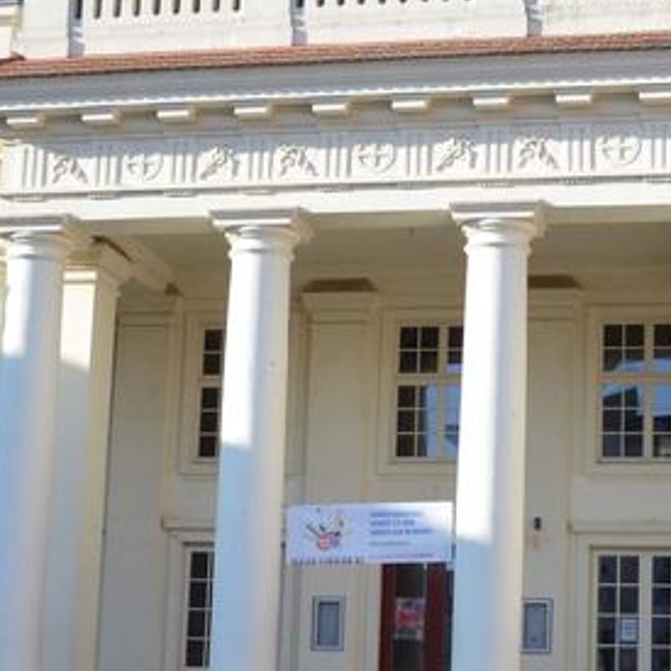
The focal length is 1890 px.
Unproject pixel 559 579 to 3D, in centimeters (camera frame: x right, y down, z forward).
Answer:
(279, 304, 2333)

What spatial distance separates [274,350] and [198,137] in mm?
2555

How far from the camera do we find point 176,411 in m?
25.1

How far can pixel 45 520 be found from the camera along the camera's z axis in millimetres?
21131

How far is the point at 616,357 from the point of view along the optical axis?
23.9 m

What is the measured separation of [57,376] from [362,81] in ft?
16.2

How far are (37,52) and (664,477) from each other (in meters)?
9.11

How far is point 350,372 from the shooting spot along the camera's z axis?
80.5ft

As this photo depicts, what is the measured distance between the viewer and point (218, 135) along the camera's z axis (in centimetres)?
2110

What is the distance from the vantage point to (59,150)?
849 inches

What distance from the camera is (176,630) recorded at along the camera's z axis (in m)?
24.5

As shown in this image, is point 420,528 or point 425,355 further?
point 425,355

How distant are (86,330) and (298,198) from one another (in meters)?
3.61

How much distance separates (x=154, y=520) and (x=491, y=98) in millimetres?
7951

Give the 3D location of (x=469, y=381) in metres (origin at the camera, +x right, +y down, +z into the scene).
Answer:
(1.41, 0.49, 19.84)

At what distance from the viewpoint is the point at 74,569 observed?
22.0 m

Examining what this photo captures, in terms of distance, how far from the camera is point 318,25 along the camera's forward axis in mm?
21323

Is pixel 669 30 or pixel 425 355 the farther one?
pixel 425 355

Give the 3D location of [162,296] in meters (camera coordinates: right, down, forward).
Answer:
(-2.27, -0.51, 25.10)

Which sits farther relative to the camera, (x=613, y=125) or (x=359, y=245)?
(x=359, y=245)

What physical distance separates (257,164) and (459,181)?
7.59ft
